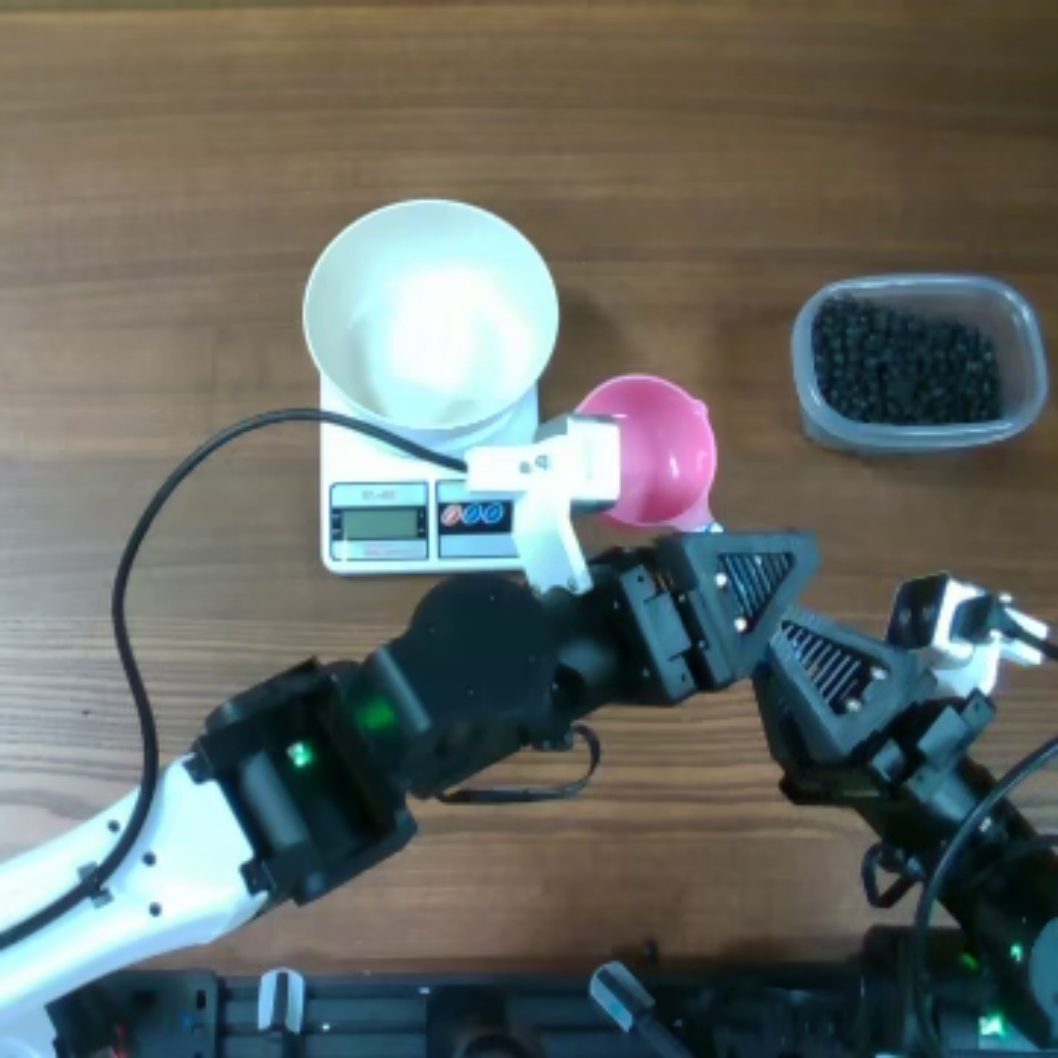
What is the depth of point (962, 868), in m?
0.619
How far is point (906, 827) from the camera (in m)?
0.622
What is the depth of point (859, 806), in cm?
62.4
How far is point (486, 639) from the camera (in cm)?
48.4
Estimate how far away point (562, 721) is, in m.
0.569
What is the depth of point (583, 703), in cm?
56.8
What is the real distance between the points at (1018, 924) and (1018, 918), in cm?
0.3
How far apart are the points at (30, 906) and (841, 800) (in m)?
0.376
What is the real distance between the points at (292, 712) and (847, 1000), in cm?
38.2
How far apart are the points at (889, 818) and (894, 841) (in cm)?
1.6
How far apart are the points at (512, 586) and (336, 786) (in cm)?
11.1
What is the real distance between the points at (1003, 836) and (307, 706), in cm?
33.1
